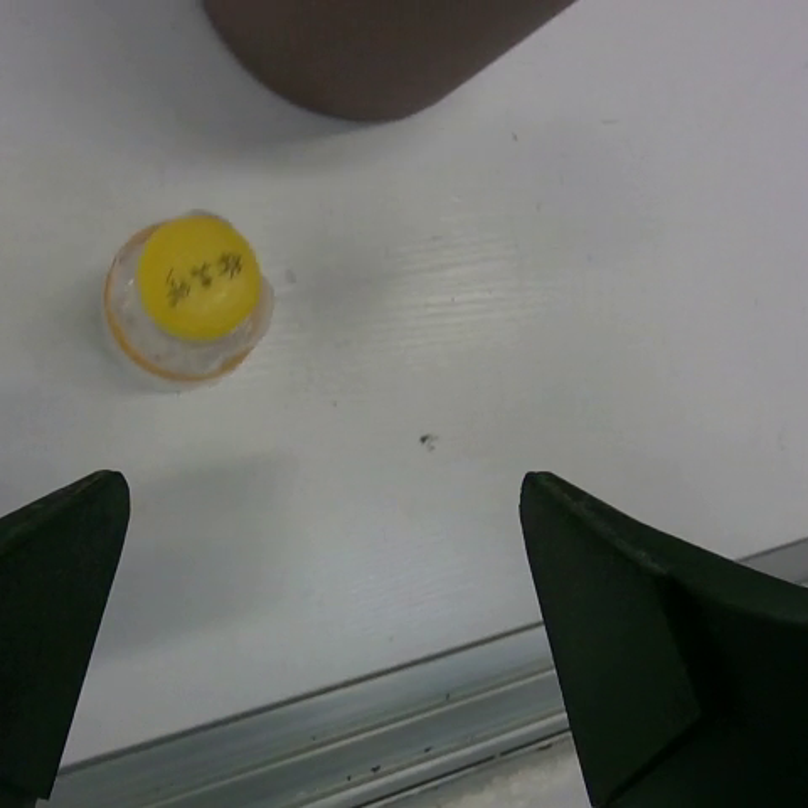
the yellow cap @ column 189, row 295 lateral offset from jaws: left by 35 millimetres
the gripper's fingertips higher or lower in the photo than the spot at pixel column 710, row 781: higher
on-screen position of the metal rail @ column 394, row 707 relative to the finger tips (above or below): below
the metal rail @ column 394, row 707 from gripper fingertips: 246 millimetres
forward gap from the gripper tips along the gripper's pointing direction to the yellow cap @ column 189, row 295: 48 millimetres
